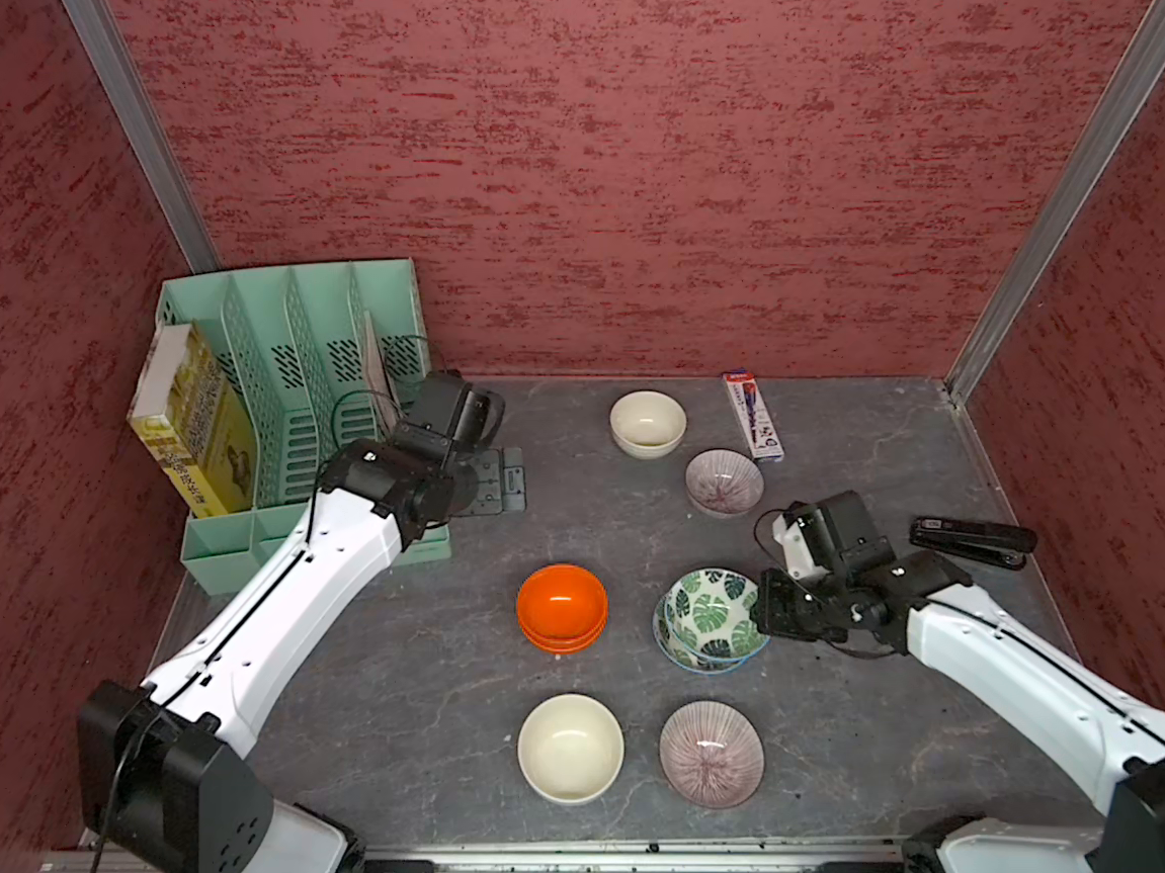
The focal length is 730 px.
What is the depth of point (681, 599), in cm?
87.2
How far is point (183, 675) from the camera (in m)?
0.43
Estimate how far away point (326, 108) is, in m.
0.91
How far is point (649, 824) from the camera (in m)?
0.80
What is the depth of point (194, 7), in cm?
82.5
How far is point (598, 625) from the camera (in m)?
0.88
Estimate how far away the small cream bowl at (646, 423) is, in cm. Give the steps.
True span ≈ 12.1 cm
Opposite edges: (607, 423), (686, 423)
Span in pixels = 686 − 607 = 79 px
Distance = focal length × true span / span in pixels = 730 × 12.1 / 79 = 111.8 cm
